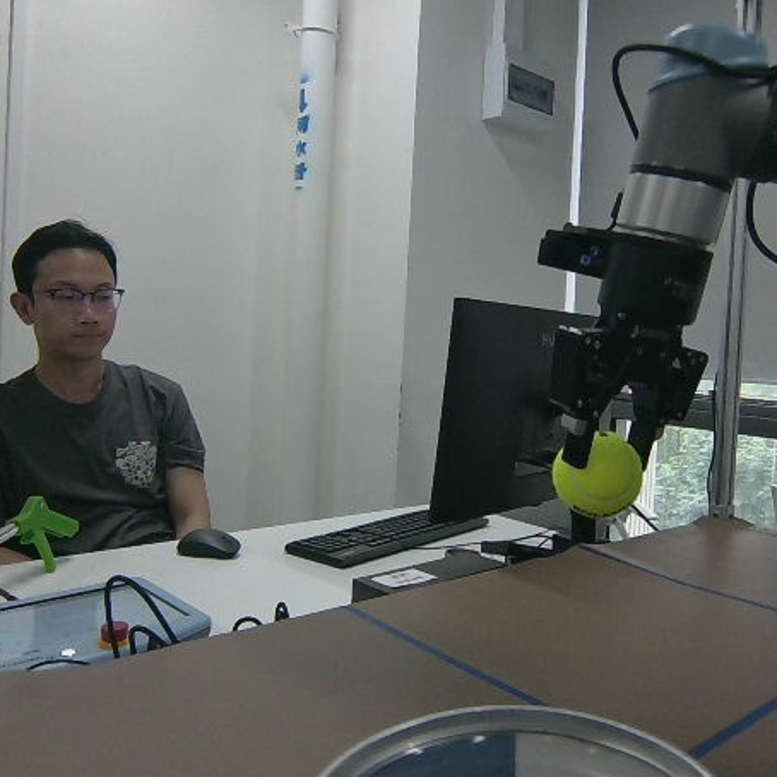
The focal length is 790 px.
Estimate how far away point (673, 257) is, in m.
0.546
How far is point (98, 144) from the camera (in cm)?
246.1
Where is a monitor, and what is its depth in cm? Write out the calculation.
Position in the image: (500, 435)
Endpoints: (500, 511), (524, 307)
Size in pixels = sqrt((524 - 500)^2 + (511 - 307)^2) = 205 px
Real size ≈ 31.4 cm
Distance from the camera = focal length * real size / size in pixels = 790 * 31.4 / 205 = 121.0 cm
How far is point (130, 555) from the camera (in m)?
1.341
